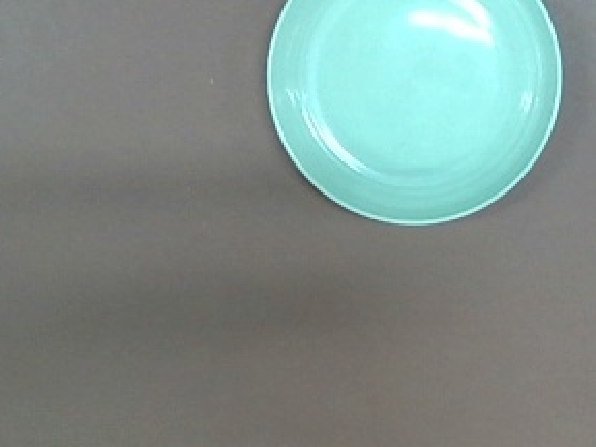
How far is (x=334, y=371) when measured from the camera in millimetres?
607

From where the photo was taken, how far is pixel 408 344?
0.593m

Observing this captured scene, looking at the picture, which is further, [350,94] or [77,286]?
[77,286]

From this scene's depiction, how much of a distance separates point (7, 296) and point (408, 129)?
32.6cm

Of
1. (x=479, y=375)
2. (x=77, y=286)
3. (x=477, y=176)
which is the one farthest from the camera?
(x=77, y=286)

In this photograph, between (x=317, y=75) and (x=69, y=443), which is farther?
(x=69, y=443)

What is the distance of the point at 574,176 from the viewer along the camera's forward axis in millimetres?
547

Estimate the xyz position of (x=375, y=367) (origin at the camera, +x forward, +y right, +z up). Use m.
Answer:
(0.601, 0.059, -0.107)

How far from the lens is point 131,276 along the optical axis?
0.618 meters

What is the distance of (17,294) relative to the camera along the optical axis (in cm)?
63.7

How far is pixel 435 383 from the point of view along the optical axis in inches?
23.47

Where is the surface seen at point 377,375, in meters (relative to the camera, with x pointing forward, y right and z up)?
(0.602, 0.061, -0.114)

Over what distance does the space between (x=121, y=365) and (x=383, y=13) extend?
32.7cm

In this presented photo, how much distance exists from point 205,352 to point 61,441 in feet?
0.452

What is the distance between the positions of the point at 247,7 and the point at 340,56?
0.242ft

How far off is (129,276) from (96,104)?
128 millimetres

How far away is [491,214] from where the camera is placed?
563mm

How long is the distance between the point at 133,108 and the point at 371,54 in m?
0.175

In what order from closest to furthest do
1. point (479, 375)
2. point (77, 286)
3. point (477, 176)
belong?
1. point (477, 176)
2. point (479, 375)
3. point (77, 286)

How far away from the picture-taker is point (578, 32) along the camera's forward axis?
527mm

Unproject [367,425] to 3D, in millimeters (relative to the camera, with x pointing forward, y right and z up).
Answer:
(612, 54, -153)

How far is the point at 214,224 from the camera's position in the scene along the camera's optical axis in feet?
1.965
